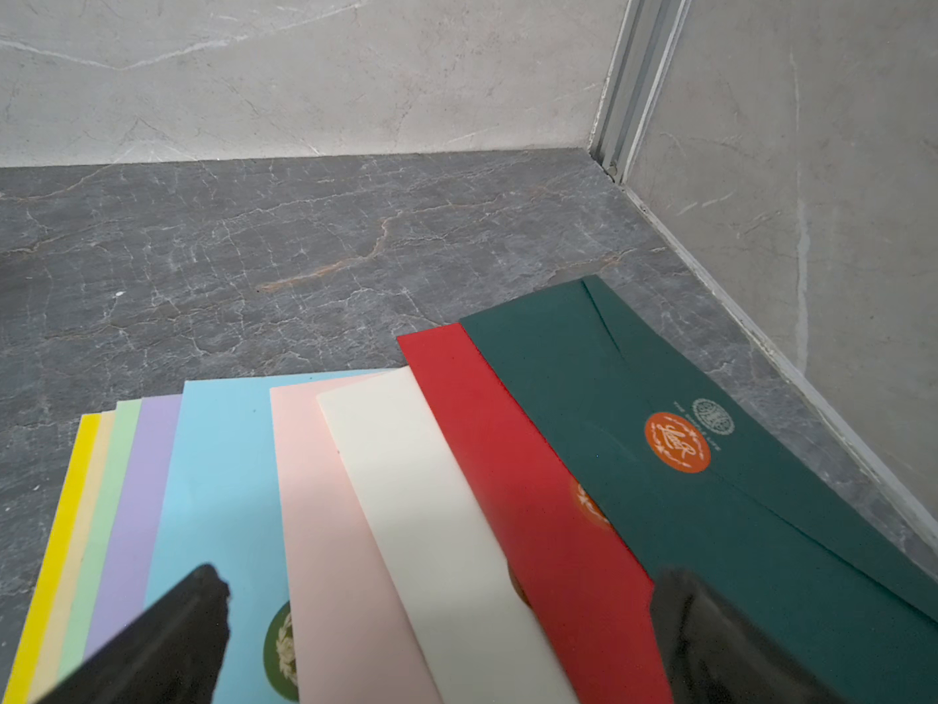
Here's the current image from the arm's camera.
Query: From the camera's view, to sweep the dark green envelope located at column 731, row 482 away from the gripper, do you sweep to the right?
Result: Yes.
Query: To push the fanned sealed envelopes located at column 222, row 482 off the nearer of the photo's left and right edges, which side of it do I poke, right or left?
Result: Right.
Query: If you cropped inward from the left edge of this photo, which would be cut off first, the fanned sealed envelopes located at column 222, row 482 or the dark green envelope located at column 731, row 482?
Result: The fanned sealed envelopes.
